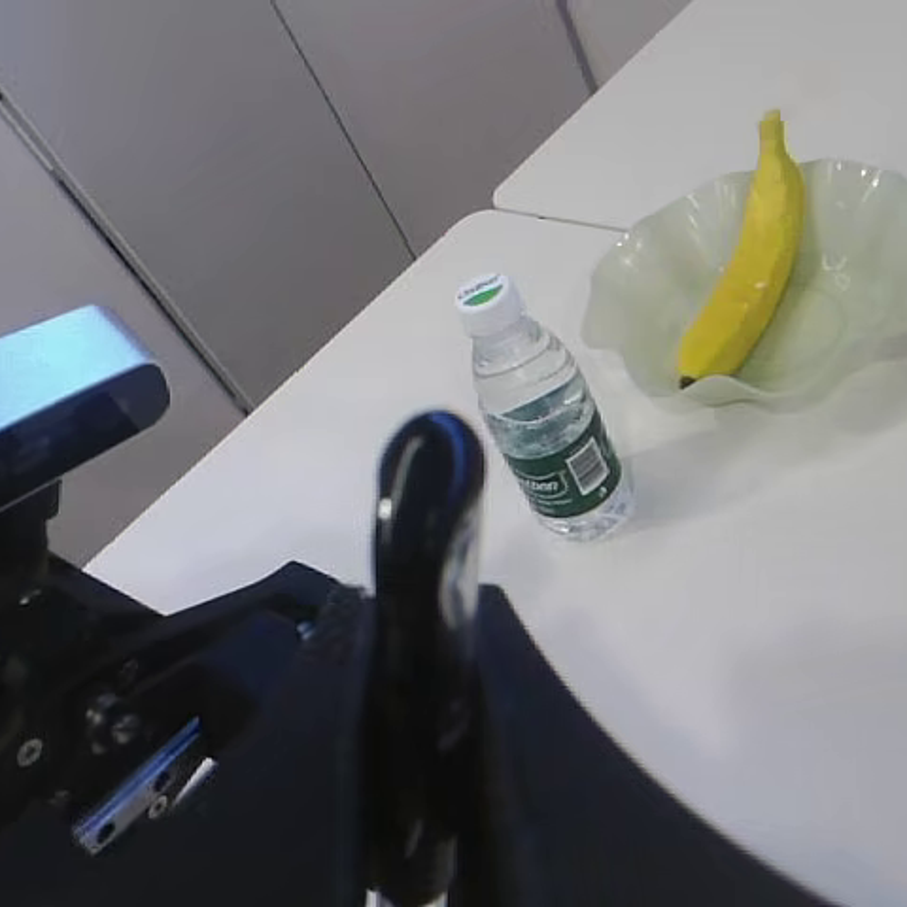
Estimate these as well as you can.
Nudge the bottle at x=537, y=405 a little leftward in the picture: are the banana and the bottle at x=537, y=405 then further apart or closer together?
[a] closer together
[b] further apart
Answer:
b
Filling the blank in 'the bottle at x=537, y=405 is to the ___ of the banana', which word makes it false, right or left?
[a] right
[b] left
Answer:
a
Which vertical rule-of-thirds line is the pale green plate at x=873, y=227 nearer to: left or right?
[a] left
[b] right
Answer:
b
